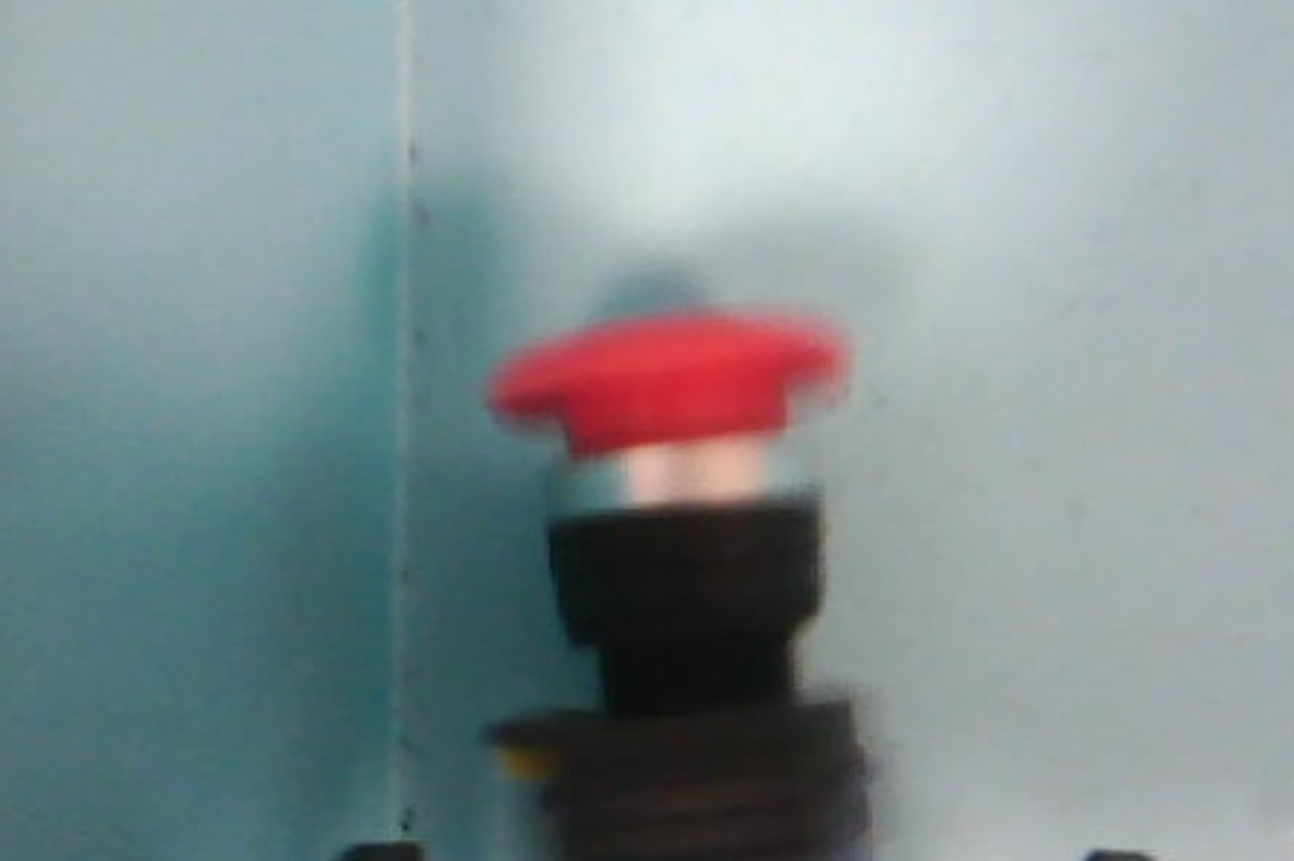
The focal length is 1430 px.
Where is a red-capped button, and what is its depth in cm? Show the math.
Location: (655, 379)
Edge pixels: (661, 319), (677, 440)
Size in pixels = √((677 − 661)² + (440 − 319)²) = 122 px
Actual size ≈ 1.4 cm
Distance from the camera = focal length × actual size ÷ size in pixels = 1430 × 1.4 ÷ 122 = 16.4 cm
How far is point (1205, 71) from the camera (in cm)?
19.2
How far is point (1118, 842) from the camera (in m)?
0.192
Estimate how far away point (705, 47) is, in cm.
19.0
